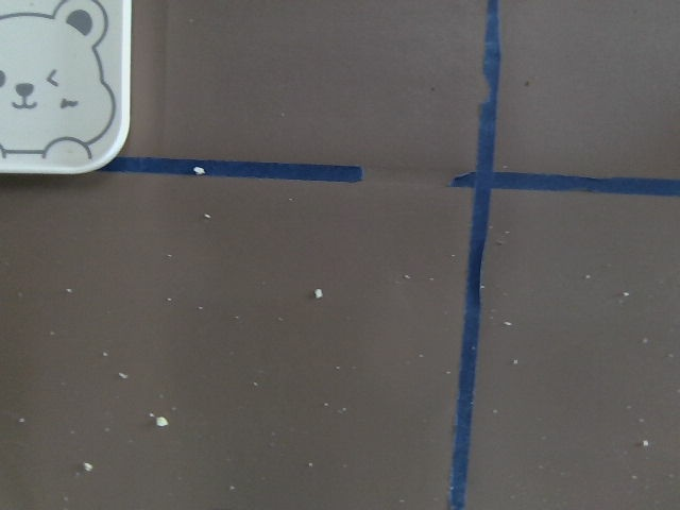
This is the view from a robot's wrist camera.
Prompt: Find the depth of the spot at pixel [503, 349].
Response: 11.7 inches.

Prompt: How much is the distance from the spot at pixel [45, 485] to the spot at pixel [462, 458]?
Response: 10.7 inches.

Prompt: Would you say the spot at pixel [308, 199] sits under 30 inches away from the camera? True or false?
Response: True.

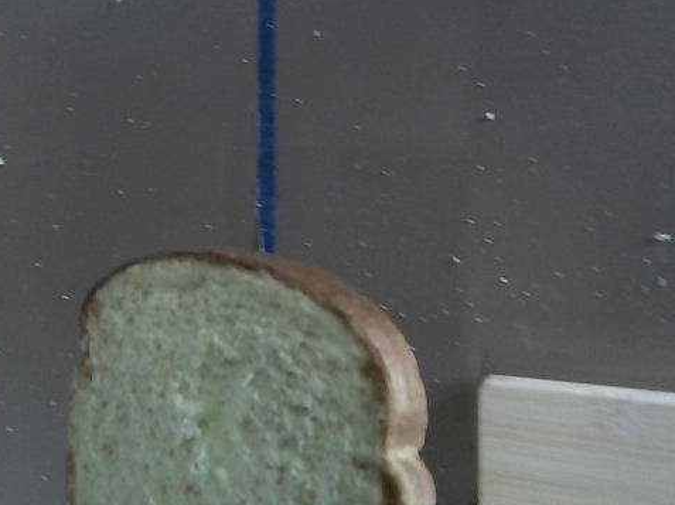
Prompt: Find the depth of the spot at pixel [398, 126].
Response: 11.4 inches.

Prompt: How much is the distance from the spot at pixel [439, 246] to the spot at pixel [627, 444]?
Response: 4.1 inches.

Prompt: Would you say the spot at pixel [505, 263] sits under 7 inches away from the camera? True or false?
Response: False.

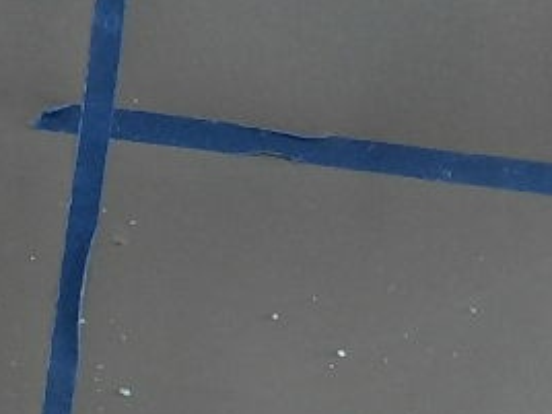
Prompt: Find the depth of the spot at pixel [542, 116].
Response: 12.1 inches.

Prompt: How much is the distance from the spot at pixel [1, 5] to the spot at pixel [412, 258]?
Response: 6.0 inches.

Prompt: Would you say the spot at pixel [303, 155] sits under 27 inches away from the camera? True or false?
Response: True.

